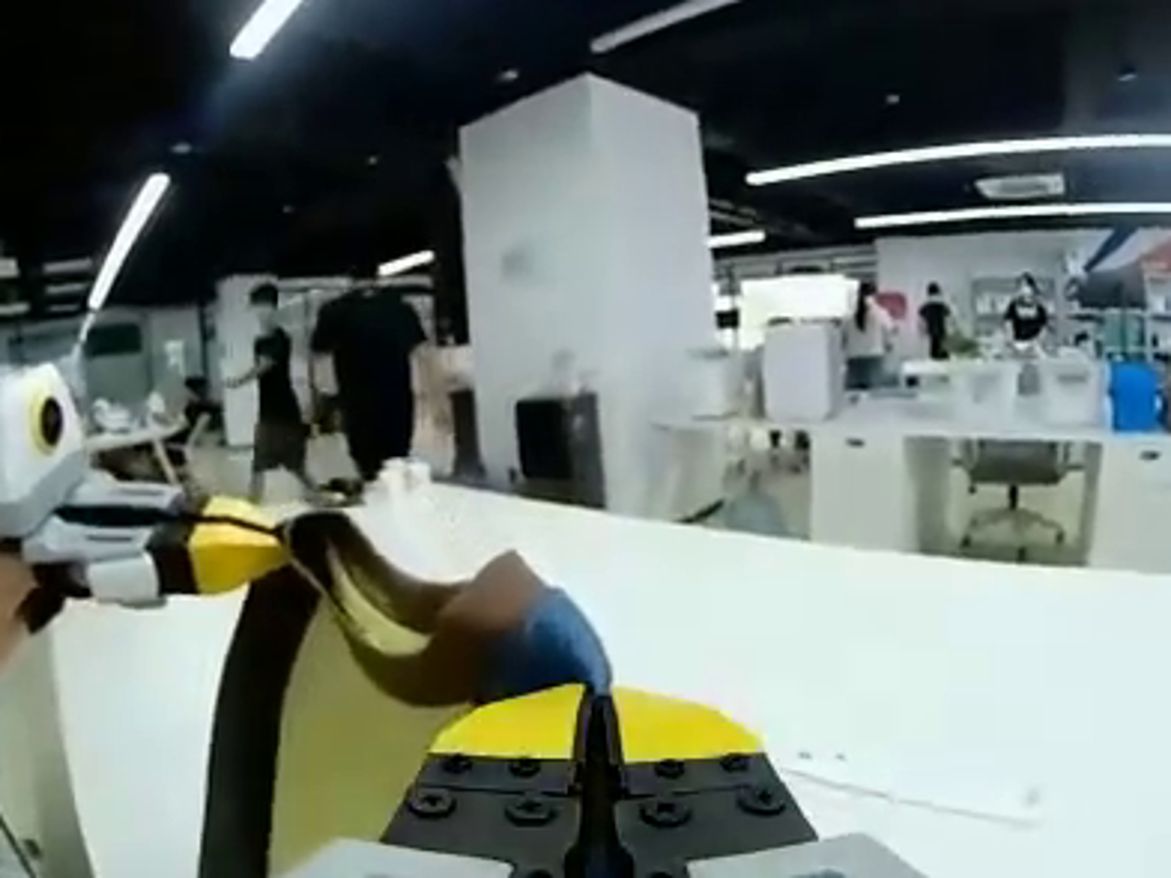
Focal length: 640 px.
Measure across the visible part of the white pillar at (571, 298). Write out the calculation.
True span ≈ 138.0 cm
Edge pixels: (471, 306), (709, 288)
Span in pixels = √((709 - 471)² + (306 - 288)²) = 239 px
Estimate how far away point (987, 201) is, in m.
5.560
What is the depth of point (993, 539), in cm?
265.5
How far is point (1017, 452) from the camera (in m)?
2.612
